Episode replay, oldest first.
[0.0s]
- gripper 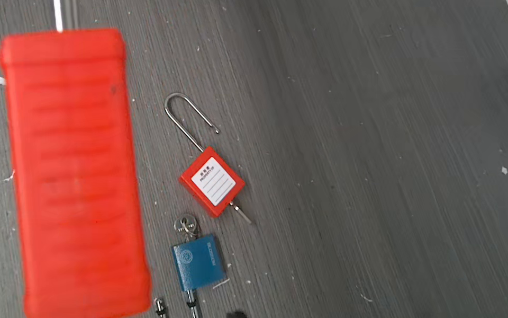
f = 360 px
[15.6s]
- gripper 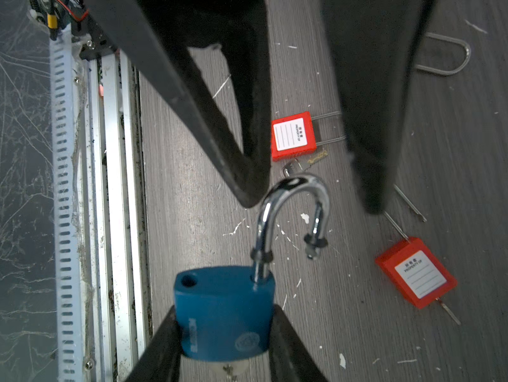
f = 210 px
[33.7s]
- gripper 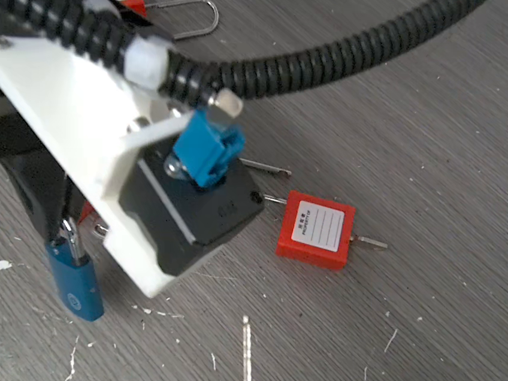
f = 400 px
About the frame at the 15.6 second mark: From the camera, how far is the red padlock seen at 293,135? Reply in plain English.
Roughly 23.0 centimetres.
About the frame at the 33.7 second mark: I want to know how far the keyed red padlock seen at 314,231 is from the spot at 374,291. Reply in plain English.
Straight line: 5.7 centimetres.
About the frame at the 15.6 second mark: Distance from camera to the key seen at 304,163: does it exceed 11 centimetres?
yep
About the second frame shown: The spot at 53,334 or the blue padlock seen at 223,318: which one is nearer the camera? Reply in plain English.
The blue padlock seen at 223,318 is the nearer one.
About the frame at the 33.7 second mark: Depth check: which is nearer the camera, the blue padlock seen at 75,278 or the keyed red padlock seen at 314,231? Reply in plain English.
Looks like the blue padlock.
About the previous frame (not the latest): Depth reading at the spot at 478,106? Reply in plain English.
24.0 centimetres.
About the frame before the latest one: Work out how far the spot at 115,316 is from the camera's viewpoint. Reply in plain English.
Depth: 24.6 centimetres.
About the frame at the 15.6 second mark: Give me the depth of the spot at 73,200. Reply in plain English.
It's about 25.8 centimetres away.
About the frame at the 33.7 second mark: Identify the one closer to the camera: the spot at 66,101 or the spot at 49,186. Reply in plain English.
The spot at 66,101 is closer to the camera.
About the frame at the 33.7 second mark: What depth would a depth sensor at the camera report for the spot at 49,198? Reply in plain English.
Looks like 17.8 centimetres.
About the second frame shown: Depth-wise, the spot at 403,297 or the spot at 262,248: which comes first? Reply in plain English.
Pretty sure it's the spot at 262,248.
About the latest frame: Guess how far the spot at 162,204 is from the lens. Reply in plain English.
About 10.9 centimetres from the camera.
